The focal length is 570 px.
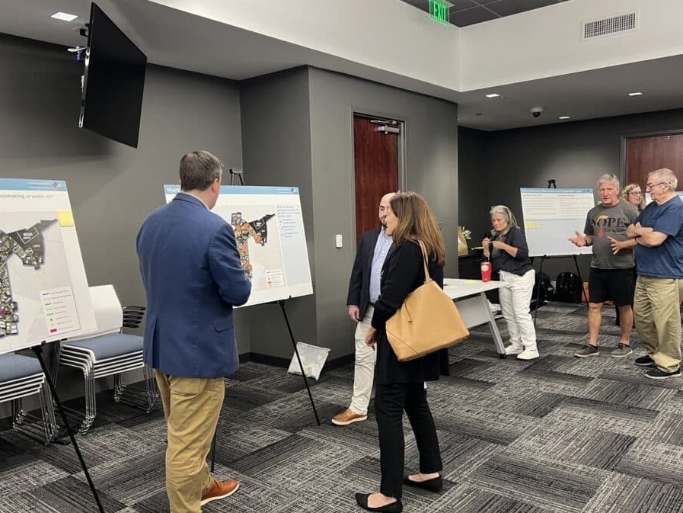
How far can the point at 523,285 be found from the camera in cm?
467

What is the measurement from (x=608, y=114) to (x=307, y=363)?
222 inches

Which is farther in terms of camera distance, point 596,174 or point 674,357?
point 596,174

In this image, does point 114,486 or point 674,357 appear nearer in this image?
point 114,486

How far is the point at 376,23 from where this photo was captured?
4.82m

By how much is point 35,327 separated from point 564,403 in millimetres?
3117

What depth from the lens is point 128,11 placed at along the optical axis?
327cm

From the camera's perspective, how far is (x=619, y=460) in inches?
112

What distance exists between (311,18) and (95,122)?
183 centimetres

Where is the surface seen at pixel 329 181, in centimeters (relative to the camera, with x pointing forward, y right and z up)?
(474, -10, 63)

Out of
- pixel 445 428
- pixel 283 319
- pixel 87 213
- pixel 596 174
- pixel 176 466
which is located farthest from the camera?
pixel 596 174

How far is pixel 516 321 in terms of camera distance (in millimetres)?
4842

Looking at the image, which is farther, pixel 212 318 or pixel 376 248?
pixel 376 248

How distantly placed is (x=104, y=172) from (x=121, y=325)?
43.2 inches

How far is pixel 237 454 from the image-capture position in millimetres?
3012

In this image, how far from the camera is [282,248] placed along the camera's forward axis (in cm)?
364

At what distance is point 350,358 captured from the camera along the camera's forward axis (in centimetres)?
494

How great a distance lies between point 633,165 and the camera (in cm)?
760

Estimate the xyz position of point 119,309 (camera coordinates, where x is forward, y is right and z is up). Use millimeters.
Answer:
(3883, -1532, -362)

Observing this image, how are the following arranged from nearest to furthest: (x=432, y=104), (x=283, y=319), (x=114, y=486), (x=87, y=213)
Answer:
(x=114, y=486), (x=87, y=213), (x=283, y=319), (x=432, y=104)

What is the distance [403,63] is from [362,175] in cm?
106

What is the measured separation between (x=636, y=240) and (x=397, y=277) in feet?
8.54

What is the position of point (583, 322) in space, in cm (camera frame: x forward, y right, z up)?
(632, 268, -73)
